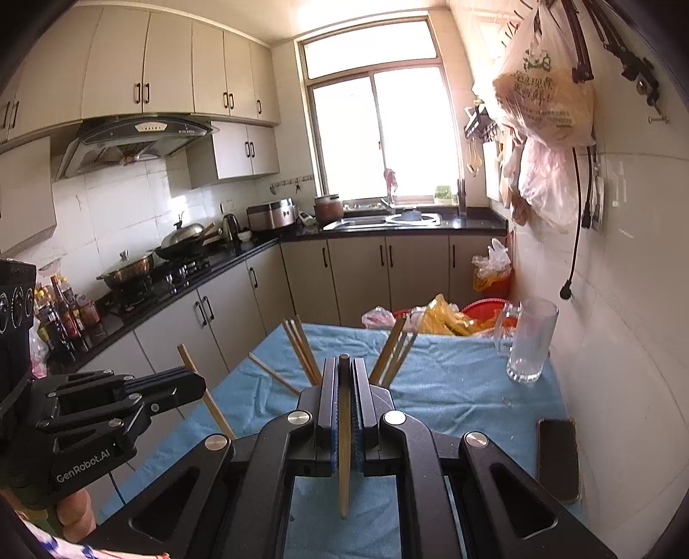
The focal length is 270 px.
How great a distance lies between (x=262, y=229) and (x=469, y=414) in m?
1.660

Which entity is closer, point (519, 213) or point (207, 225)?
point (519, 213)

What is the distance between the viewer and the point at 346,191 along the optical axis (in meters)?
2.081

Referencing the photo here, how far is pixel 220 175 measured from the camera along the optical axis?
1.460 meters

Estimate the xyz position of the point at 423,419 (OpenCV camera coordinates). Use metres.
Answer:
(0.138, 0.203, 0.390)

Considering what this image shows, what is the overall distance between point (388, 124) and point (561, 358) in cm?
192.1

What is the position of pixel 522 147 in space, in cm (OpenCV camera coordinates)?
(60.4, -49.6, 61.4)

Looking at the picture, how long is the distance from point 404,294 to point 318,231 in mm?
676

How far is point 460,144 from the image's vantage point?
1.470 m

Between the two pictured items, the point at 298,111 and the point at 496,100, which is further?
the point at 298,111

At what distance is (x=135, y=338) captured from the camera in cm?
81.0

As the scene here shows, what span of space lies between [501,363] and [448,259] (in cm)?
101.1

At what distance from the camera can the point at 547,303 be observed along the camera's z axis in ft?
1.256

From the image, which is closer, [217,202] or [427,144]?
[427,144]

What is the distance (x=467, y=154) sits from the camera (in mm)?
1478

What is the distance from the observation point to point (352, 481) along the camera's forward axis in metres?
0.307

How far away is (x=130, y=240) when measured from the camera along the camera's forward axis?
1162 millimetres
